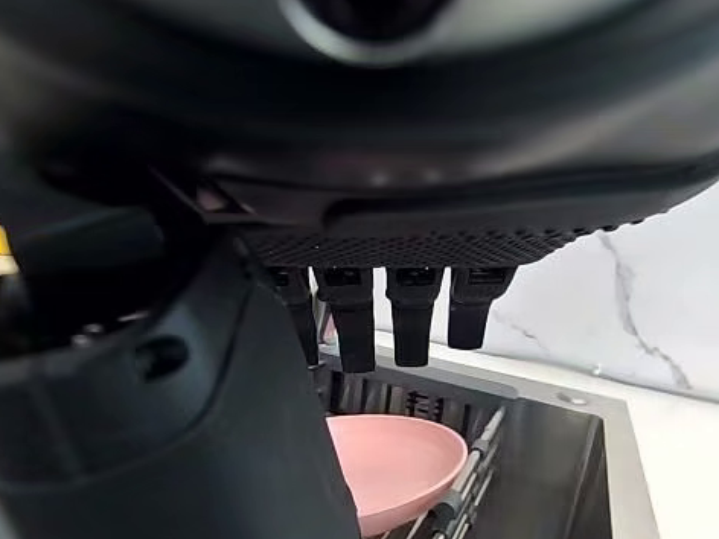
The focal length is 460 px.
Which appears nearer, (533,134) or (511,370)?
(533,134)

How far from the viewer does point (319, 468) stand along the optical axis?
7.1 centimetres

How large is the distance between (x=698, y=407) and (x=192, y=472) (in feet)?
1.914

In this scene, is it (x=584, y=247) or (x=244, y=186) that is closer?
(x=244, y=186)

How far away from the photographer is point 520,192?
63mm

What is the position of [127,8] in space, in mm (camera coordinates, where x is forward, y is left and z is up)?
(49, 22, 25)

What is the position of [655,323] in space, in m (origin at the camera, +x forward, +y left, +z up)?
(0.494, -0.339, -0.062)

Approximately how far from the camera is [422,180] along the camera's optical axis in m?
0.061

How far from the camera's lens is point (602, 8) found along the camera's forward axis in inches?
1.82

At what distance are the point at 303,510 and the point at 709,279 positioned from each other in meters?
0.554

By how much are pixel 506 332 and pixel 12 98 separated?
59.3 centimetres

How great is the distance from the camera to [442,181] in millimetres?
61

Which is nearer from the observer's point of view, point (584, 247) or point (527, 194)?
point (527, 194)

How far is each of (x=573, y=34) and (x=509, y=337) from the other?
0.580 metres

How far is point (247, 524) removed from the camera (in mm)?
58

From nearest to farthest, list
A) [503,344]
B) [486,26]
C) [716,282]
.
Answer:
[486,26], [716,282], [503,344]

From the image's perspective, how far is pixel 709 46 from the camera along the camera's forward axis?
0.157 feet

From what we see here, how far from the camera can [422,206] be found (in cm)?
6.5

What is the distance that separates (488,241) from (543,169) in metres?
0.022

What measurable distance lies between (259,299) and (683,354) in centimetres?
57.7

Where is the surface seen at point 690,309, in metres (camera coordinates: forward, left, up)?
(0.477, -0.367, -0.044)

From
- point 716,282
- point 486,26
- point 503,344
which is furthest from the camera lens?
point 503,344

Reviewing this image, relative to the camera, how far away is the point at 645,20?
4.6 centimetres
